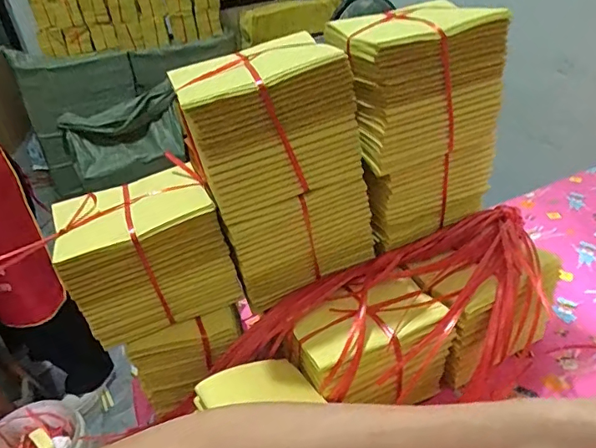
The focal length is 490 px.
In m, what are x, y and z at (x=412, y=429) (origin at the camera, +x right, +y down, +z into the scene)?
(0.063, 0.113, 0.270)

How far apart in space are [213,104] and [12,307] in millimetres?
1256

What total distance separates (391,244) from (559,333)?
271 millimetres

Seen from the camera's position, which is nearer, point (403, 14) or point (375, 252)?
point (403, 14)

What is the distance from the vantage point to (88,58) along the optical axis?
2.399 m

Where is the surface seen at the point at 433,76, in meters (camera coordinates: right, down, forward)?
(0.137, -0.149, 0.494)

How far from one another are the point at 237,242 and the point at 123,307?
13.8 centimetres

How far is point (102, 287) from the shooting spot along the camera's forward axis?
0.498 meters

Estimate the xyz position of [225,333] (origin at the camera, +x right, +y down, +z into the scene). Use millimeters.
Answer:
(-81, 124, 552)

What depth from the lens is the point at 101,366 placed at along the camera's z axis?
6.369 feet

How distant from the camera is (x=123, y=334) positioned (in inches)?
20.98

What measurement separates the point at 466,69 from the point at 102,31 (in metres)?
2.363

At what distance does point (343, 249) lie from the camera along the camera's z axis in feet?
1.883

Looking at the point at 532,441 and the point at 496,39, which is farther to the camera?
the point at 496,39

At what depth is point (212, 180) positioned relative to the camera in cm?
47.9

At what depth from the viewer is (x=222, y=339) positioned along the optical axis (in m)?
0.549

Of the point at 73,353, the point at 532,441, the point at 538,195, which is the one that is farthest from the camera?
the point at 73,353

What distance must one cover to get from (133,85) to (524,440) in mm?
2251

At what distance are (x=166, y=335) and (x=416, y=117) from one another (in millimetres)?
363

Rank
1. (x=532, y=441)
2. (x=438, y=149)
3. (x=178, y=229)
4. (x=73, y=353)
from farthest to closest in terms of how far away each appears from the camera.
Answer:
(x=73, y=353) → (x=438, y=149) → (x=178, y=229) → (x=532, y=441)

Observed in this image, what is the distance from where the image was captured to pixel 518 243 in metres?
0.585

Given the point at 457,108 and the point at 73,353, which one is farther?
the point at 73,353

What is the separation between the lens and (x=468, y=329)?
1.797 ft
